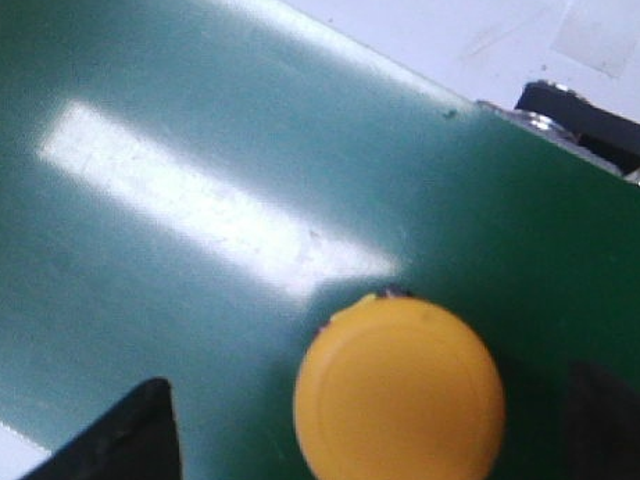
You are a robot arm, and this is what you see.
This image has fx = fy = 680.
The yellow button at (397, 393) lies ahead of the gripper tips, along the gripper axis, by 2.7 centimetres.
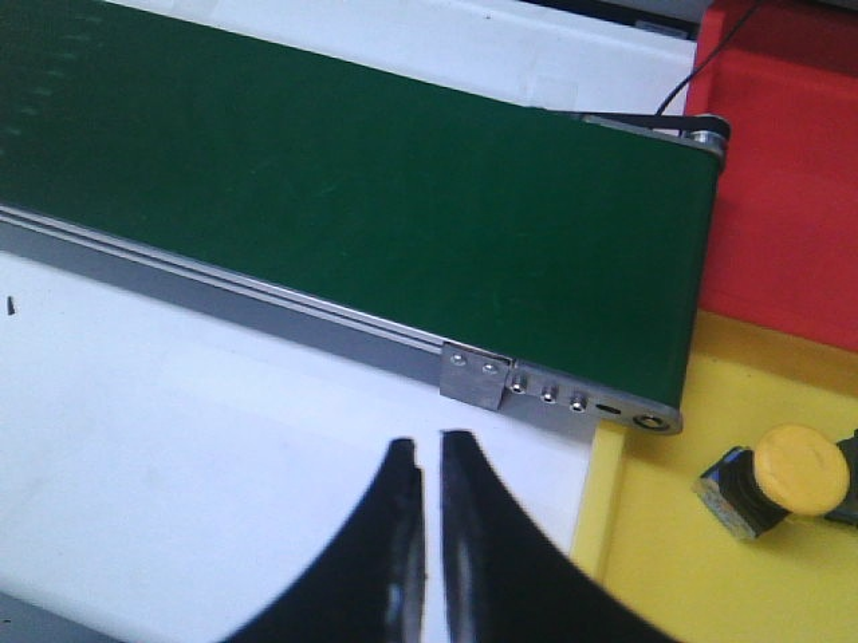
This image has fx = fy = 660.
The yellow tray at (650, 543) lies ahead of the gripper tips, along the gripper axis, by 17.5 centimetres.
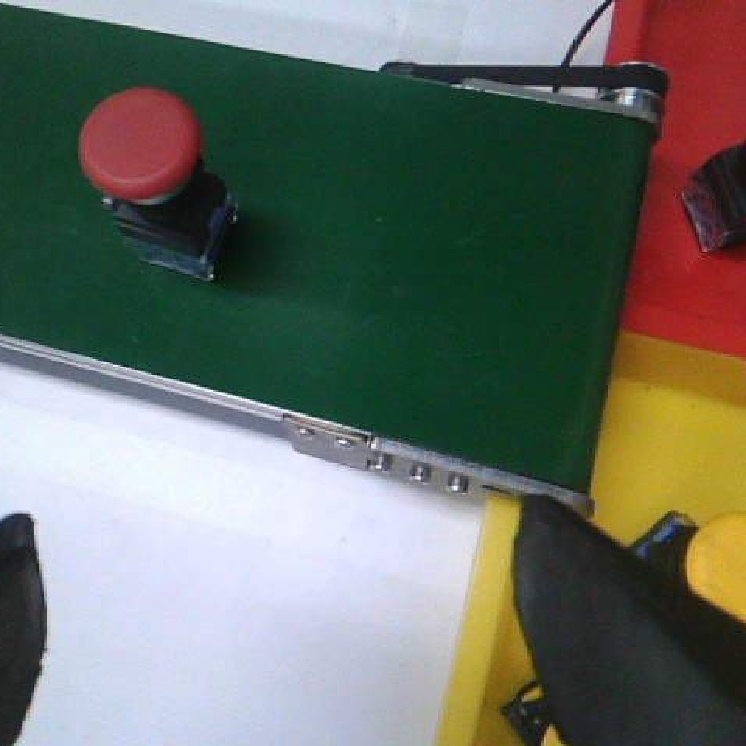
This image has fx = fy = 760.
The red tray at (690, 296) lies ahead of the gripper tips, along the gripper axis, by 23.7 centimetres.
